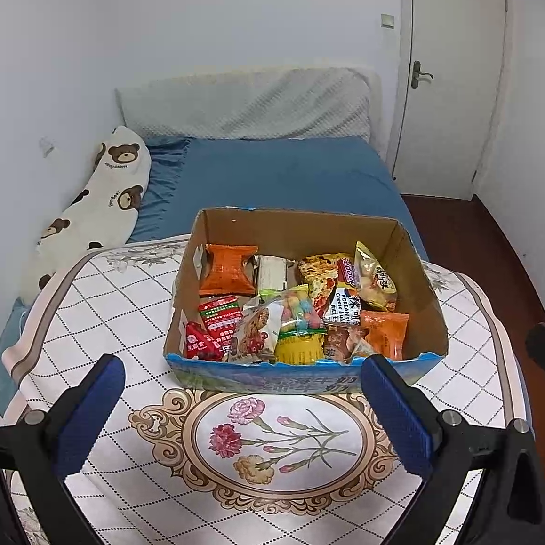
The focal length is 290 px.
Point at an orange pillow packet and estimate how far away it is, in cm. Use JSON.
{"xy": [228, 269], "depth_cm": 43.5}
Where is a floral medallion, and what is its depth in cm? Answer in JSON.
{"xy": [278, 446], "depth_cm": 31.7}
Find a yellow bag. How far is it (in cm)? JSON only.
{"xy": [373, 276], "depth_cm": 41.2}
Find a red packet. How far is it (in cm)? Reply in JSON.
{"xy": [203, 341], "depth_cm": 36.0}
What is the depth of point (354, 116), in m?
1.388
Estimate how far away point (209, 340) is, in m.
0.367
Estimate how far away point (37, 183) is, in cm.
90.4
